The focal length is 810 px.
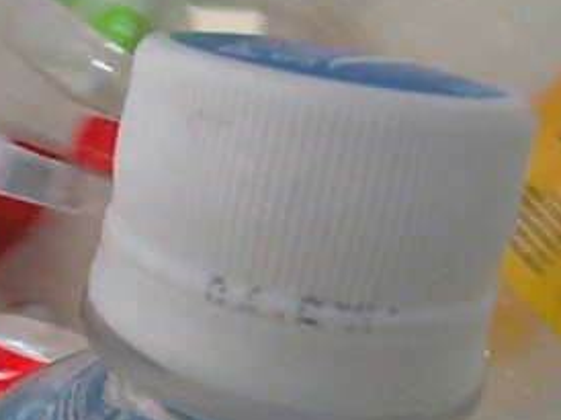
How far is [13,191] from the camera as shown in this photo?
0.285 m

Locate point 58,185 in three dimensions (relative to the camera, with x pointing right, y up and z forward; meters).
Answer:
(-0.085, 0.009, 0.302)

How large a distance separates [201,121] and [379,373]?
0.069 feet

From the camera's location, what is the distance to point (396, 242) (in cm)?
5.2

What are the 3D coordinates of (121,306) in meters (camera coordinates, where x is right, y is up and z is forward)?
(-0.012, -0.007, 0.057)

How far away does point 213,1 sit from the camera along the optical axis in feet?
0.807

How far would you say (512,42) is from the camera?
26.2 centimetres

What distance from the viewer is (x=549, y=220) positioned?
0.187 m

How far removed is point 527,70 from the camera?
0.258 metres

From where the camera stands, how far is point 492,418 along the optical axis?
9.59 inches

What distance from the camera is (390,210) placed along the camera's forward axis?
0.051m

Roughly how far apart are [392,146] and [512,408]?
0.211m

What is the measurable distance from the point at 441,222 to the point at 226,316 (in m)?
0.015

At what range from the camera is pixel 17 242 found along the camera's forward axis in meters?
0.291

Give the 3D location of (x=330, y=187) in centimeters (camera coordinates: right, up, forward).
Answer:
(0.3, 0.1, 5.0)
